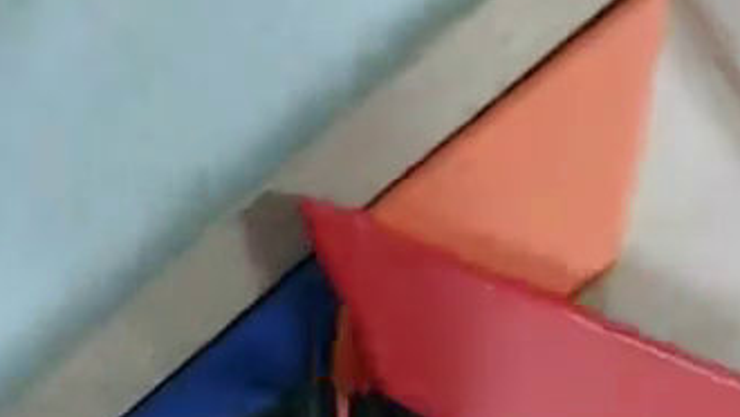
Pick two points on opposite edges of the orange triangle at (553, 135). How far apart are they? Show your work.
Actual size ≈ 2.5 cm
Edges: (514, 88), (625, 221)
Apparent size = sqrt((625 - 514)^2 + (221 - 88)^2) = 173 px
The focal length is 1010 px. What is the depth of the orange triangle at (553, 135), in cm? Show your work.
Depth = focal length * actual size / apparent size = 1010 * 2.5 / 173 = 14.6 cm
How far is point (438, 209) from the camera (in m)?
0.143
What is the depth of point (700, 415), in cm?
15.0
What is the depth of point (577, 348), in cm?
14.6
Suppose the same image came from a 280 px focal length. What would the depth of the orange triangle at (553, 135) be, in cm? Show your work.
Depth = focal length * actual size / apparent size = 280 * 2.5 / 173 = 4.0 cm
